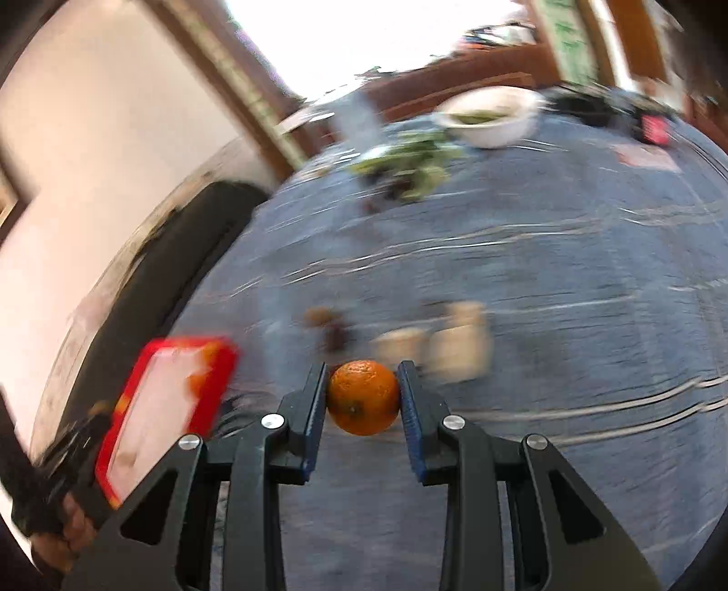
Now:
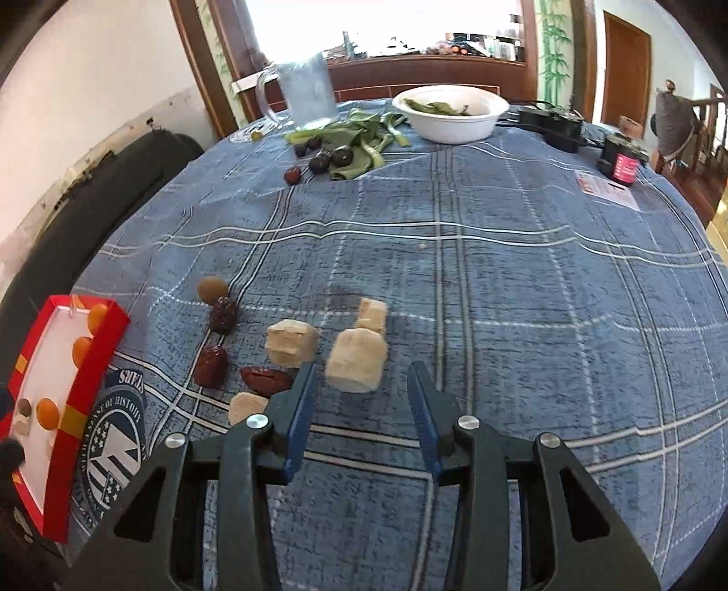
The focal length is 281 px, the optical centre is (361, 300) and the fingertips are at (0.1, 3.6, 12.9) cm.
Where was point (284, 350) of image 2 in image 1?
[395, 356]
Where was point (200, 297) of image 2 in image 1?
[307, 325]
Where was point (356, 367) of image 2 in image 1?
[456, 358]
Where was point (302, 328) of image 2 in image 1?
[404, 336]
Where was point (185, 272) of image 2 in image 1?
[286, 306]
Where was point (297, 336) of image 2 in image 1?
[402, 343]
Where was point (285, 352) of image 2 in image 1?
[395, 357]
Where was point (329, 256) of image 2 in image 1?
[416, 273]
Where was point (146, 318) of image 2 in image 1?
[257, 350]
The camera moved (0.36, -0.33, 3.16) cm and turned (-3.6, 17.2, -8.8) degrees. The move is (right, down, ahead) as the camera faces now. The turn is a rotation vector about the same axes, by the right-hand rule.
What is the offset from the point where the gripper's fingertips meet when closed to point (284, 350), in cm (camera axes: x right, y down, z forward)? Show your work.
Same point in image 1: (395, 356)
Lens distortion: too large to triangulate
Depth by eye ≈ 13.5 cm
Right of the camera = (x - centre x) * depth / focal length = (284 - 361) * 13.5 / 281 = -3.7 cm
Down from the camera = (y - centre y) * depth / focal length = (350 - 300) * 13.5 / 281 = 2.4 cm
Offset = (right, down, depth) - fingertips = (-3.7, 2.4, 13.5) - (0.1, 3.6, 12.9) = (-3.8, -1.2, 0.6) cm
Between the fingers? maybe
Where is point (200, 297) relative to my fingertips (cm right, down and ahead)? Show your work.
Same point in image 1: (307, 325)
Lens distortion: too large to triangulate
Depth by eye ≈ 18.4 cm
Right of the camera ≈ -11.9 cm
Down from the camera ≈ -0.2 cm
Offset = (right, down, depth) - fingertips = (-11.9, -0.2, 18.4) - (0.1, 3.6, 12.9) = (-12.0, -3.8, 5.5) cm
Between the fingers? no
